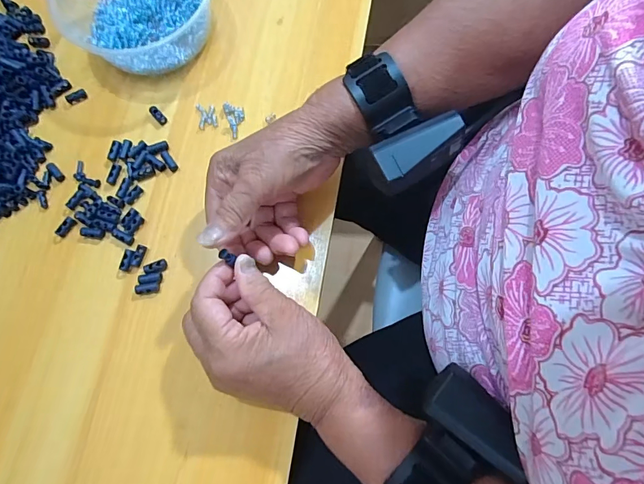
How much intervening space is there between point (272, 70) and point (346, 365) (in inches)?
11.37

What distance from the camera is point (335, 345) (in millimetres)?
272

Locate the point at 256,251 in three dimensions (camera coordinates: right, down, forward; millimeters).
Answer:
(-52, 8, 318)

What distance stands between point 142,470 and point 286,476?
11.0cm

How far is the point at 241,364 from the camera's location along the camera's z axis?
9.92 inches

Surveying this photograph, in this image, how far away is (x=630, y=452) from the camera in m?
0.143

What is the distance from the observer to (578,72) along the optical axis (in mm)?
179

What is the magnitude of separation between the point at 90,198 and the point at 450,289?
0.310m

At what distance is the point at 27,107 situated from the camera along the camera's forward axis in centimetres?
37.5

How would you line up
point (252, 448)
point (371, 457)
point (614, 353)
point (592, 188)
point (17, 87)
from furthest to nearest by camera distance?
point (17, 87), point (252, 448), point (371, 457), point (592, 188), point (614, 353)

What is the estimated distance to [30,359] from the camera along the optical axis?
328 mm

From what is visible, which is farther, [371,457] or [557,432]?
[371,457]

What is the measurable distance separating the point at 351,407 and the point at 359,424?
0.011m

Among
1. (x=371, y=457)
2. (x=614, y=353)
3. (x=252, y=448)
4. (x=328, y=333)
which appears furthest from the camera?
(x=252, y=448)

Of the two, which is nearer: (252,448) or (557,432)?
(557,432)

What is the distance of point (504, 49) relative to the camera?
0.264m

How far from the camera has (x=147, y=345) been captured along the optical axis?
1.066 ft

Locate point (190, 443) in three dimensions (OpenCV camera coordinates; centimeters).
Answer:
(-10.0, 15.3, 30.6)

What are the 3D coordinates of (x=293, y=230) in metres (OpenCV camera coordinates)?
(-0.023, -0.009, 0.318)

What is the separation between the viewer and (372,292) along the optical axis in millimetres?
823

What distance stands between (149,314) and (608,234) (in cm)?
31.4

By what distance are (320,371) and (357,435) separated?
0.044m
